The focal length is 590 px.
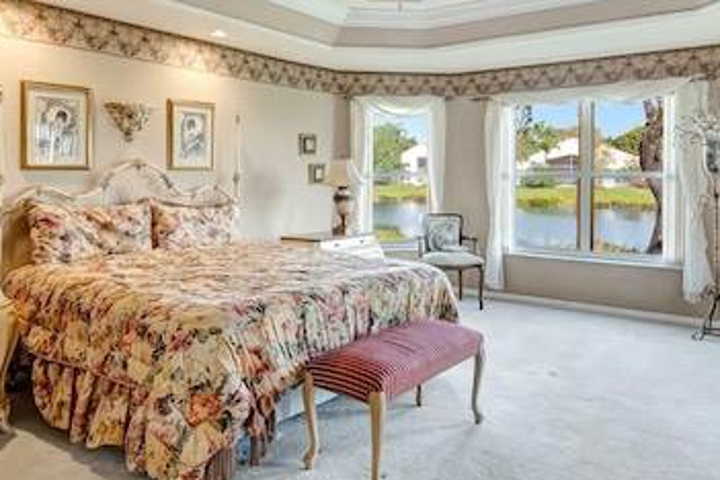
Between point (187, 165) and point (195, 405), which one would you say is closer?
point (195, 405)

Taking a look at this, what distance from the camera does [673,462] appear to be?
118 inches

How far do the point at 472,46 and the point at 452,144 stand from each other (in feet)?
5.14

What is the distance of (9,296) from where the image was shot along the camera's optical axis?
3.69 meters

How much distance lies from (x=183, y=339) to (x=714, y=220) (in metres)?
4.85

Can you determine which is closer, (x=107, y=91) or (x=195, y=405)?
(x=195, y=405)

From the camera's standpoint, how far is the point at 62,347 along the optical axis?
3.21 m

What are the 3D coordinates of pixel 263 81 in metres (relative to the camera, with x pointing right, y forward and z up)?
(-0.95, 5.69, 1.58)

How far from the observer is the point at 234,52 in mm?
5368

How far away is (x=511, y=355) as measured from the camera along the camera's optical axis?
4.65 m

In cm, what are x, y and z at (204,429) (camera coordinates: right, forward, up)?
(-66, 259, -79)

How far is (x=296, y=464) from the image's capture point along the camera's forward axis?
294 centimetres

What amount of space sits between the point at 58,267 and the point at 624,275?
503 centimetres

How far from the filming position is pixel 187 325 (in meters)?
2.66

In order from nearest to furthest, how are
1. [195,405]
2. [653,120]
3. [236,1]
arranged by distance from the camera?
[195,405], [236,1], [653,120]

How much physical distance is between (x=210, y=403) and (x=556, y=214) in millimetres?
4869

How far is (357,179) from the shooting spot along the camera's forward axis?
6.13 meters

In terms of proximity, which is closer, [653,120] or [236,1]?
[236,1]

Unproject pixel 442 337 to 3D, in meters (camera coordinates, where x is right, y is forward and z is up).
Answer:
(0.44, 3.30, -0.51)

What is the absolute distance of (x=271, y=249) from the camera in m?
4.61

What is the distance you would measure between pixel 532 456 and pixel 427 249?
3537 millimetres

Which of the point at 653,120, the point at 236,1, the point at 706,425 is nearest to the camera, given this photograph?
the point at 706,425

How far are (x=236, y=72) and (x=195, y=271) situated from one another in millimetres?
2504
